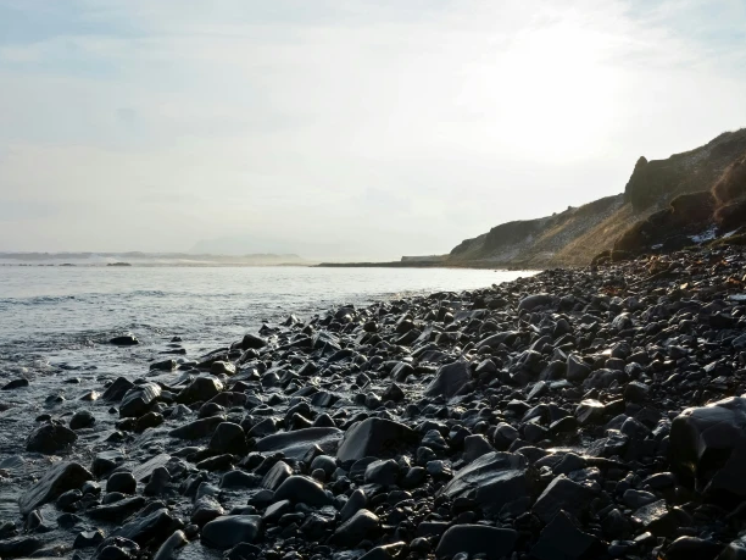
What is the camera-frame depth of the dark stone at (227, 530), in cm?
375.8
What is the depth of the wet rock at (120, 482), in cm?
476.2
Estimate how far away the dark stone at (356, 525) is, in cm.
351.8
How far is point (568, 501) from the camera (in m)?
3.361
